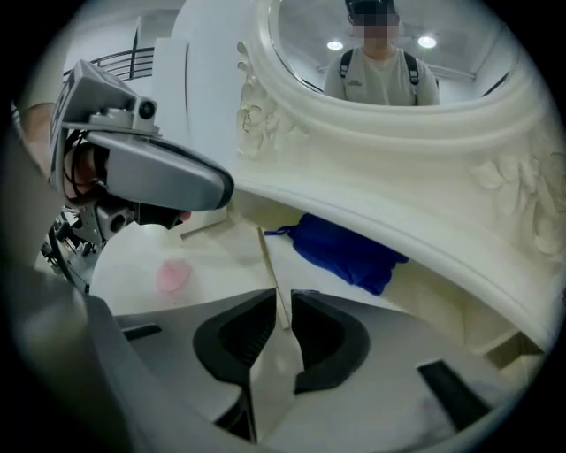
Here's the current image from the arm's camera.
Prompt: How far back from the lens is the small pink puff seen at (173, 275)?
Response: Around 0.142 m

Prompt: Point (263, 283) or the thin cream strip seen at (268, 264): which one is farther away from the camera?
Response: The thin cream strip seen at (268, 264)

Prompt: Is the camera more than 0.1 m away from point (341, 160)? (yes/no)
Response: Yes

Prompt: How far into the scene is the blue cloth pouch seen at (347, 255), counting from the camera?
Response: Around 0.145 m

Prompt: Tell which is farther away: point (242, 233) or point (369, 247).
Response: Point (242, 233)

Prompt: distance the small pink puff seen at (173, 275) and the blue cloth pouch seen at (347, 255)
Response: Around 0.223 m

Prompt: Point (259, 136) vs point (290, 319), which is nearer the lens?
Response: Point (290, 319)

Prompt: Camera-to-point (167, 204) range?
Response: Around 0.063 m

